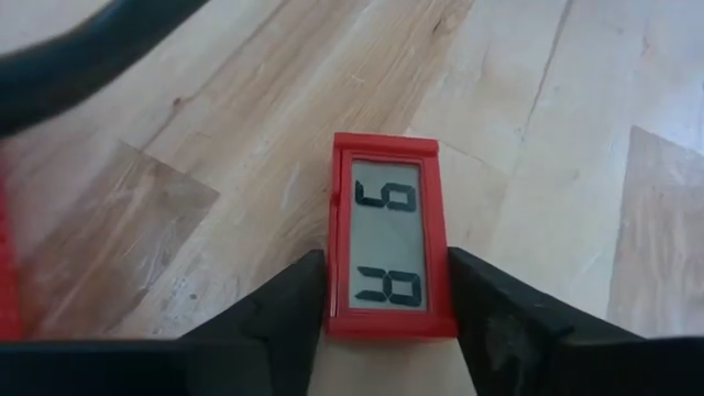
Which is more close to camera, the grey digit display located at (391,251) or the spot at (100,19)?
The grey digit display located at (391,251) is in front.
how far is it the grey digit display located at (391,251) to the spot at (100,19)
I need it in metres.
Roughly 0.138 metres in a straight line.
Find the real distance, not the image one, between the spot at (480,211) and the spot at (169,129). I need it in metres.
Straight line: 0.108 metres.
Checking: how far is the spot at (271,218) from my camera right now? I need it in metres.
Depth: 0.110 metres.
Depth of the spot at (530,134) from the viewer? I need it in metres.
Estimated at 0.136 metres.
How far is the spot at (169,129) from me, looking through this camera? I need it in metres.
Its depth is about 0.118 metres.
Based on this photo, what's the distance between the spot at (512,219) and the spot at (271,218)? I need it in metres.
That's roughly 0.080 metres.
